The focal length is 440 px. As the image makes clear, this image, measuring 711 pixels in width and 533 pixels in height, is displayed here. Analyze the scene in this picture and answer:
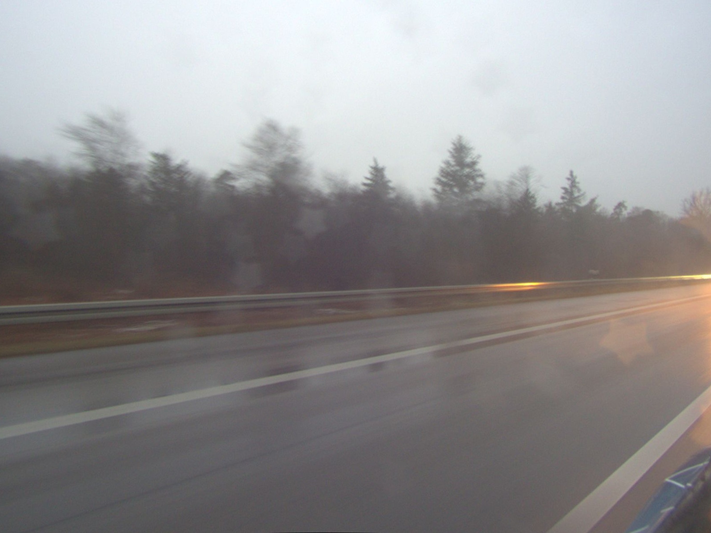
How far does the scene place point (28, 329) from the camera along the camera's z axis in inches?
284

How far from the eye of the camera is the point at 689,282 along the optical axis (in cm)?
3936

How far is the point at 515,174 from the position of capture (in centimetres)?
6304

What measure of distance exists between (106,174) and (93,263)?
2132 centimetres

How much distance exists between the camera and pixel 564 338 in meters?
9.25

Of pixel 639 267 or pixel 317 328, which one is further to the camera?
pixel 639 267

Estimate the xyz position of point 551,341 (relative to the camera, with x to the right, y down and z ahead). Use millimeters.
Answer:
(3738, 1388, 8766)

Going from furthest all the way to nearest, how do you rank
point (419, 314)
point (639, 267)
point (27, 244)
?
point (639, 267)
point (27, 244)
point (419, 314)

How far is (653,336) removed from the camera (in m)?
9.76

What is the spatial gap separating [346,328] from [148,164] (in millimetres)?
69886

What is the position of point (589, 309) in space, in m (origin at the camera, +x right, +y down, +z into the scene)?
(8.01, 1.41, 15.77)

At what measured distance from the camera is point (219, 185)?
75.2 m

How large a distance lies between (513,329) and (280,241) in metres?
24.5

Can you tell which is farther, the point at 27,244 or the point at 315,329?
the point at 27,244

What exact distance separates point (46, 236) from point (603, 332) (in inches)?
1992

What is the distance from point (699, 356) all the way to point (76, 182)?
5223 cm

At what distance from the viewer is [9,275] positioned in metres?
30.8

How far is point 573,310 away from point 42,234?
159ft

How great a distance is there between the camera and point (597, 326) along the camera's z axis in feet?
36.8

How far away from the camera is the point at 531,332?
32.8 feet

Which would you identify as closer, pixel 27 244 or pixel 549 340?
pixel 549 340

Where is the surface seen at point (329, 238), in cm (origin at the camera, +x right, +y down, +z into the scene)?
(-212, -215, 3507)

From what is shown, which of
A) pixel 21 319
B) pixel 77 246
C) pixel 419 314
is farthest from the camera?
pixel 77 246
